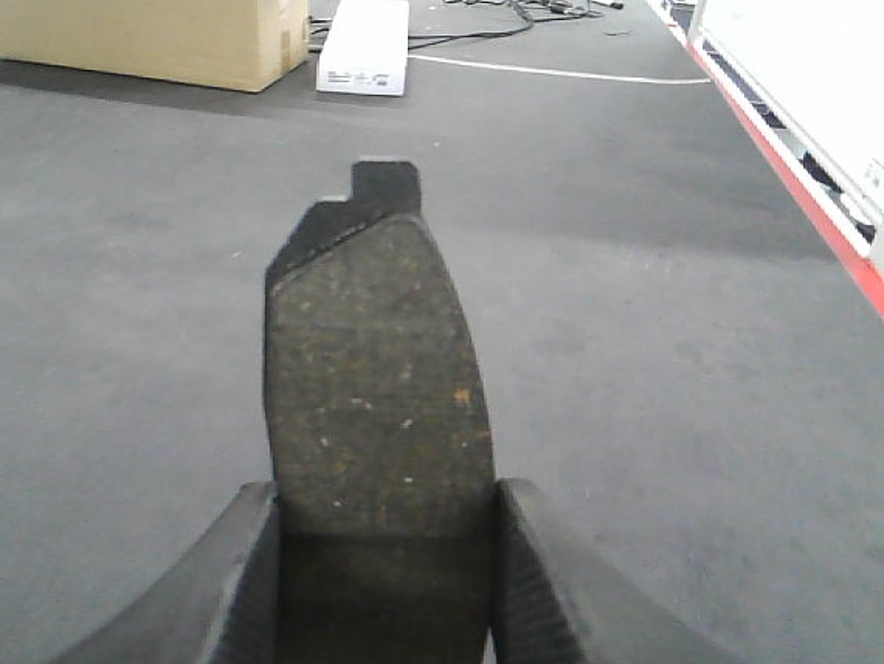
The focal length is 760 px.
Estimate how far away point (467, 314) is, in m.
0.647
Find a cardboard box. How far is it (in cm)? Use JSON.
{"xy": [234, 44], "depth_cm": 114.3}
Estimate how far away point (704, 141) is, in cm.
109.5
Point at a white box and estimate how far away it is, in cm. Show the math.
Position in the image: (365, 51)
Opposite edges: (324, 44), (406, 47)
Size in the image = √((406 - 324)² + (47 - 44)²) = 82 px
True size ≈ 13.6 cm
Depth = focal length × true size / size in the image = 760 × 13.6 / 82 = 126.0 cm
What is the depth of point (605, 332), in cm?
64.9
